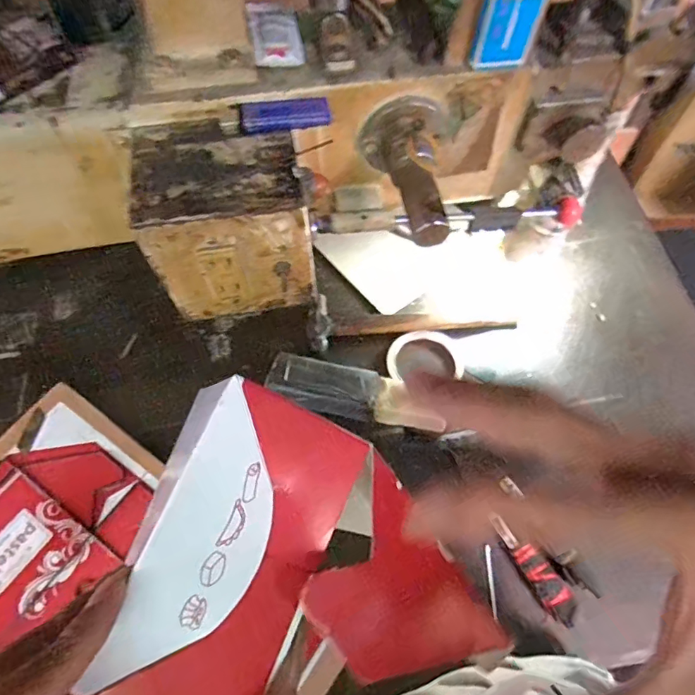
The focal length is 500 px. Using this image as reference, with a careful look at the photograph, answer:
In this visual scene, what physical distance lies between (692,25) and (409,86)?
1477 mm

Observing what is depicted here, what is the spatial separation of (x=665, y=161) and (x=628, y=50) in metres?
1.67

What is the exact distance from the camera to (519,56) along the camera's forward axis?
37.8 cm

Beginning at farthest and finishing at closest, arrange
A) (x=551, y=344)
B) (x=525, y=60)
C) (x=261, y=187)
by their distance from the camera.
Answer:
(x=551, y=344), (x=525, y=60), (x=261, y=187)

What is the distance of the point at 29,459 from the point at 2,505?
0.170 ft

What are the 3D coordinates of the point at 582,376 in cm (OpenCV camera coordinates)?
(29.9, 3.6, 63.1)

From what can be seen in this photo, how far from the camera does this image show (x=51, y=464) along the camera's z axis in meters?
0.55

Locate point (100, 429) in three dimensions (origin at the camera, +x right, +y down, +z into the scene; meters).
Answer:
(-0.287, 0.095, 0.576)

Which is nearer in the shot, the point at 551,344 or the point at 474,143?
the point at 474,143

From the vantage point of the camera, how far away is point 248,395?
19.3cm

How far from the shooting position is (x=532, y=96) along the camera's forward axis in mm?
415

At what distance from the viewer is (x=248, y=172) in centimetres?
35.5

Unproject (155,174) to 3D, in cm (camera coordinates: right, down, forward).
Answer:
(-13.6, -12.2, 35.1)

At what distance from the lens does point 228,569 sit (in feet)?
0.60

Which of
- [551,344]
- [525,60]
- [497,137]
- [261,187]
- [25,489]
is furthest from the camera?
[551,344]

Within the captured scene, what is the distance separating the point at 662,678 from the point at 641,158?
1980mm

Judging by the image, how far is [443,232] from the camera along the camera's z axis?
0.37 meters

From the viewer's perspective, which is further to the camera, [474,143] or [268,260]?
[474,143]

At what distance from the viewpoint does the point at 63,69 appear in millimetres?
383

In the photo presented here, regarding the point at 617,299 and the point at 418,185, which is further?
the point at 617,299

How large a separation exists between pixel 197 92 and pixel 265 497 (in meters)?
0.31

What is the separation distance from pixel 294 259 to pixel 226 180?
77 mm

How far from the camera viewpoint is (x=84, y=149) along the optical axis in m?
0.38
